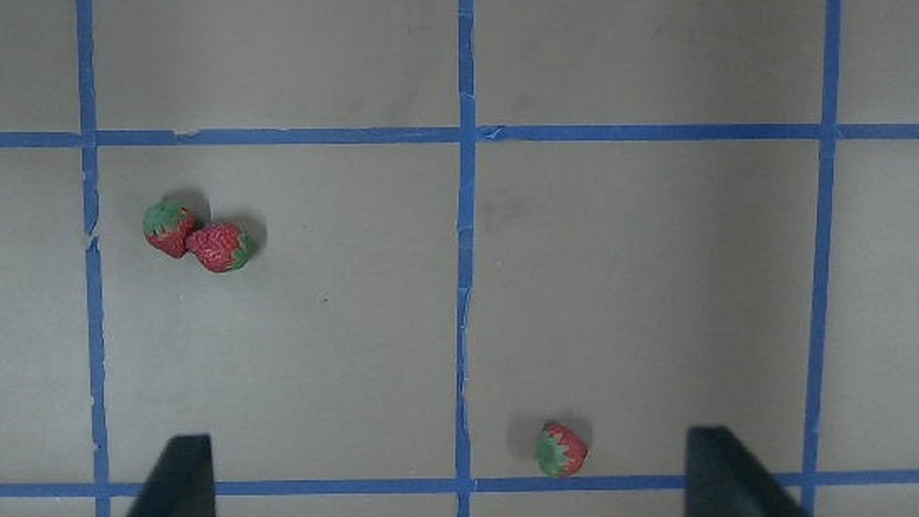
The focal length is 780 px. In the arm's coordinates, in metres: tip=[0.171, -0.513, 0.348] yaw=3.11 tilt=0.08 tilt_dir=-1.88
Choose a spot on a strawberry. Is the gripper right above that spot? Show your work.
Strawberry: pixel (221, 246)
Going straight down, the gripper lands at: (400, 242)
Error right in the picture: about -0.110 m
Error up in the picture: about 0.005 m
Picture right, in the arm's axes = (cos(yaw), sin(yaw)) = (cos(3.11), sin(3.11)) = (-1.000, 0.032)
Picture up, in the arm's axes = (-sin(yaw), cos(yaw)) = (-0.032, -1.000)
Move = error right * picture right + error up * picture up = -0.110 * (-1.000, 0.032) + 0.005 * (-0.032, -1.000) = (0.110, -0.009) m
Target = tip + move = (0.171, -0.513) + (0.110, -0.009) = (0.281, -0.522) m
Length of the move = sqrt(0.110^2 + (-0.009)^2) = 0.110 m
Lined up (within 0.02 m)? 0.110 >= 0.02, so no
